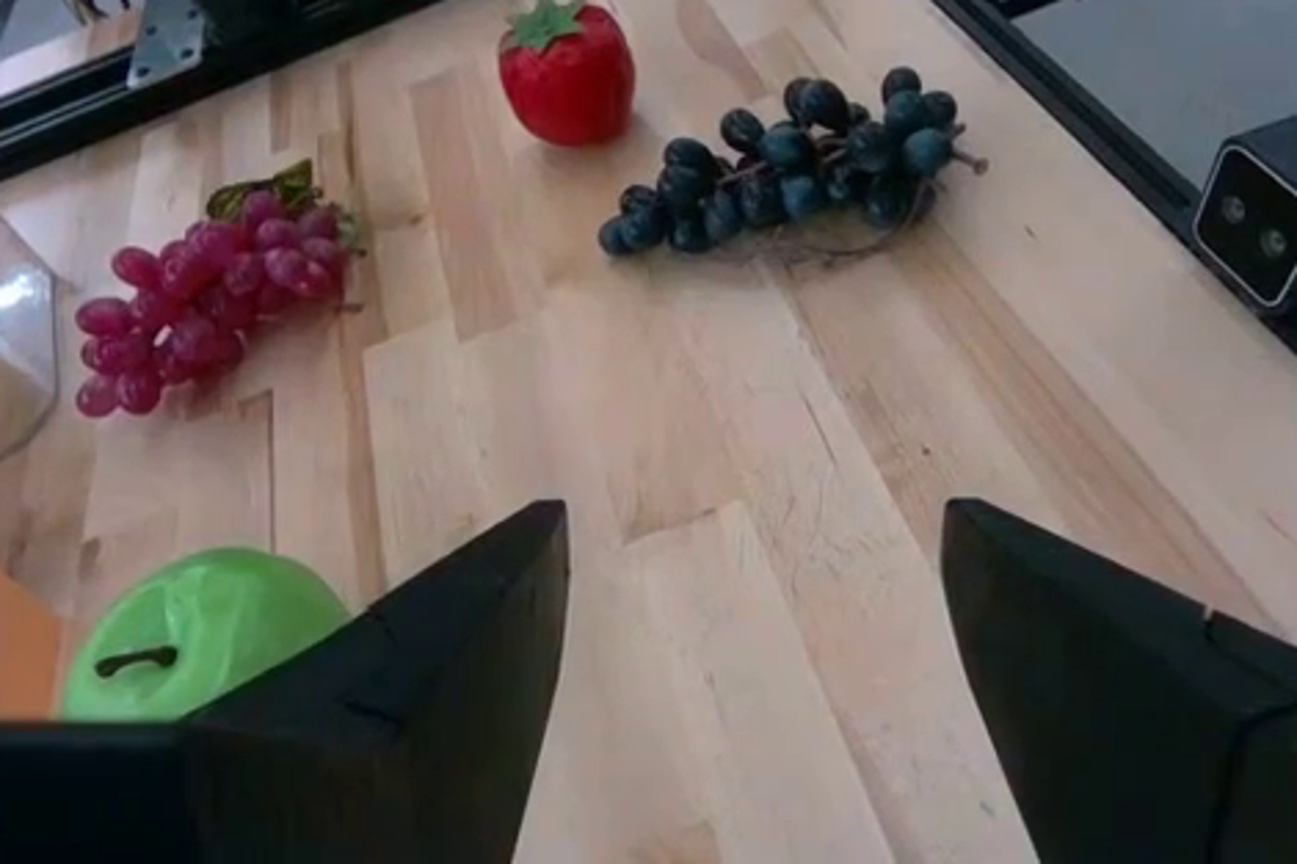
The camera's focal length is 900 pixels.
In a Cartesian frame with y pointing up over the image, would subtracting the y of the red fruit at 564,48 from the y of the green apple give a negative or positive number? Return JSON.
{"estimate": "negative"}

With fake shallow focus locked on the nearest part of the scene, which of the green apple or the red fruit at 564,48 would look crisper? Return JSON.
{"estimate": "the green apple"}

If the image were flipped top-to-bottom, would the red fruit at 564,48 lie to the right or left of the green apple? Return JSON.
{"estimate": "right"}

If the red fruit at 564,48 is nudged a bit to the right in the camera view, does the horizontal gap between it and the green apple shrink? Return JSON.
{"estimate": "no"}

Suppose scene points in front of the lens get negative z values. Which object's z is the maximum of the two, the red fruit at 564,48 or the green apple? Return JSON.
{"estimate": "the green apple"}

